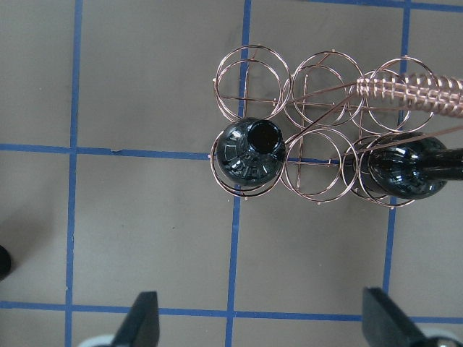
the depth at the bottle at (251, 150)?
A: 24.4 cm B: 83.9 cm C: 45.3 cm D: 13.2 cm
A

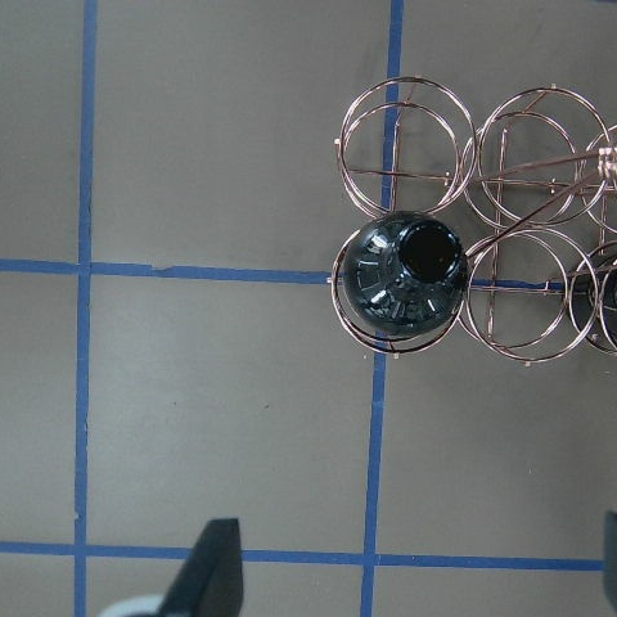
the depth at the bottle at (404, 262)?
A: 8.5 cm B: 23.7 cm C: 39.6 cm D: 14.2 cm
B

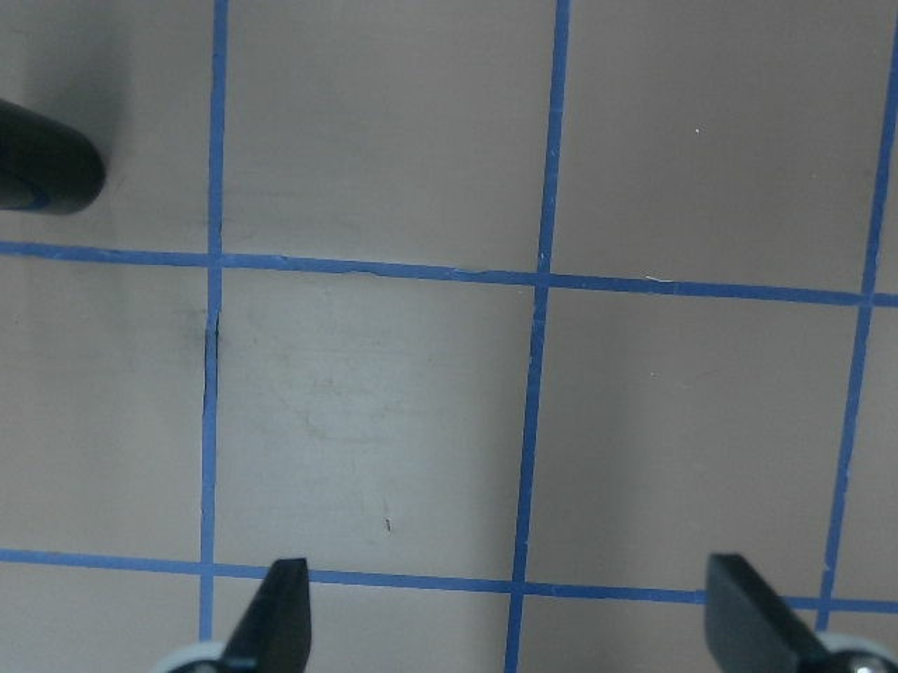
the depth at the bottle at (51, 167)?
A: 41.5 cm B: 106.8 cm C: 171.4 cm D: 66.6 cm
A

